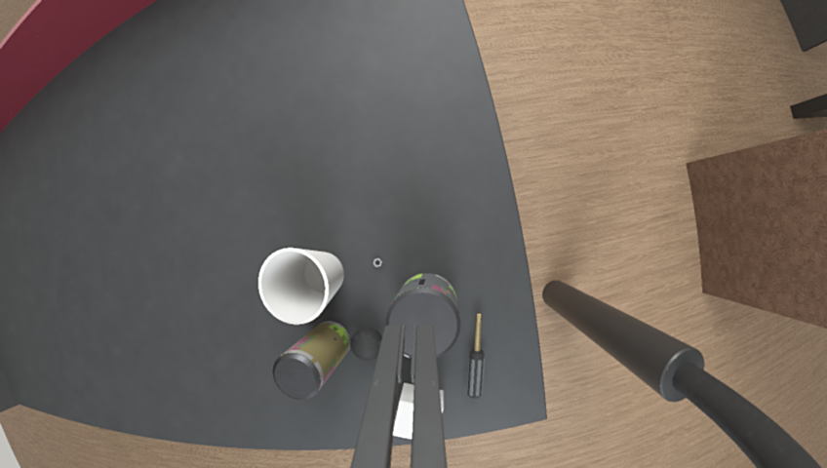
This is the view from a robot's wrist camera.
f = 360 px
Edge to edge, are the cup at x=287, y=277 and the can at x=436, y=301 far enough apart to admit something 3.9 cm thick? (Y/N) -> Y
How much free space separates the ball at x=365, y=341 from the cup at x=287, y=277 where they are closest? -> 5.3 cm
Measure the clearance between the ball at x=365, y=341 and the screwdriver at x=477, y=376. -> 10.8 cm
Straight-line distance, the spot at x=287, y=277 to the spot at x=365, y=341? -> 12.1 cm
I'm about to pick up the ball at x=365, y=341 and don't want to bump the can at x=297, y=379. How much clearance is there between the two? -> 0.5 cm
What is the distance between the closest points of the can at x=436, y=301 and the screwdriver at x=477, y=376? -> 2.5 cm
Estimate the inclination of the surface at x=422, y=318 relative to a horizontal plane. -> 0 degrees
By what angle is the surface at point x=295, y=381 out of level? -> 0 degrees
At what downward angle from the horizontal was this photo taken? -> 85 degrees
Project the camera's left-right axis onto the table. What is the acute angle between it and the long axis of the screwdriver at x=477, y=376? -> 90 degrees
